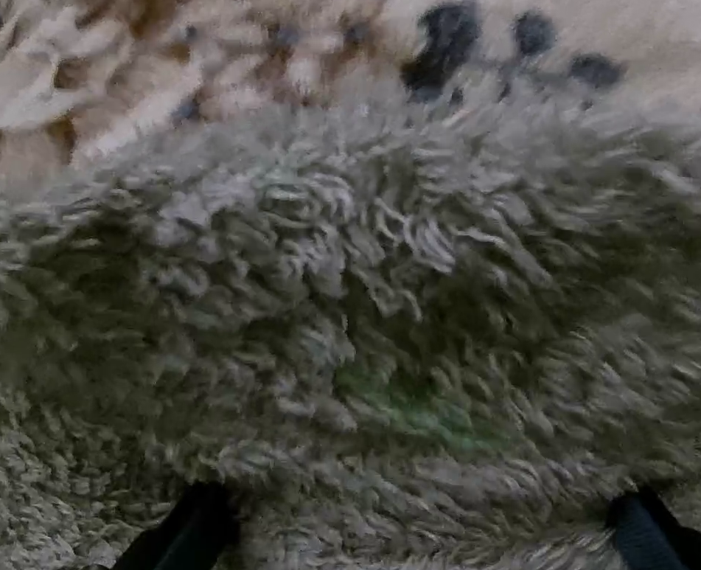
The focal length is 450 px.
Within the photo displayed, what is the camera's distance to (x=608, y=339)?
8.1 centimetres

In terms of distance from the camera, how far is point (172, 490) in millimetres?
99

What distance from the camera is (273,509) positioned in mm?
97

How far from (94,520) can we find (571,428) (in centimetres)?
12.7

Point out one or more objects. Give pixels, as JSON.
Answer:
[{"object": "pants", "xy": [416, 260]}]

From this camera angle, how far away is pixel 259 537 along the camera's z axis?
9.7 centimetres

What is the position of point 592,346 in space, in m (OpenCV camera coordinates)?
(0.050, 0.012, 0.081)

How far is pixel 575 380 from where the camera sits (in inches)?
3.24

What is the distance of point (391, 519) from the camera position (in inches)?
3.61

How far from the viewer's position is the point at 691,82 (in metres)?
0.097

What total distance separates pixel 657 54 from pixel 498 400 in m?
0.117

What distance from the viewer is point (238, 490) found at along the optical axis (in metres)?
0.098

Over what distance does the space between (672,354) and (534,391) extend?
34mm

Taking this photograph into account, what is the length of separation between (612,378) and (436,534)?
0.054m

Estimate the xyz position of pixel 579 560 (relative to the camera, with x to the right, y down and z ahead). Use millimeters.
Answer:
(55, 68, 84)
